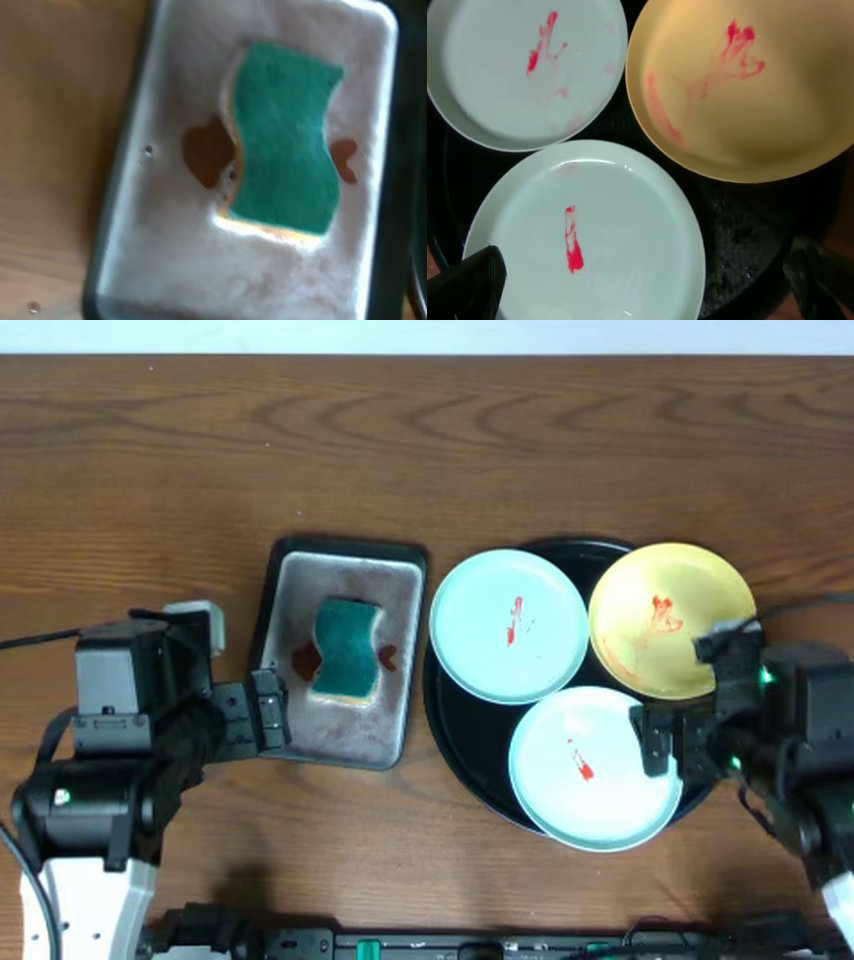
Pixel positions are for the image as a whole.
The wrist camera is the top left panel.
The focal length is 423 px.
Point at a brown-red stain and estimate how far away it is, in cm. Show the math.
Position in the image: (202, 153)
Opposite edges: (194, 127), (220, 173)
Apparent size = sqrt((220 - 194)**2 + (173 - 127)**2) = 53 px
Physical size ~ 3.4 cm
Distance = focal length * physical size / apparent size = 423 * 3.4 / 53 = 27.1 cm
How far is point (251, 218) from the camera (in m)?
0.266
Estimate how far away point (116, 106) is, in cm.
27.4
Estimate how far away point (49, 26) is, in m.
0.272
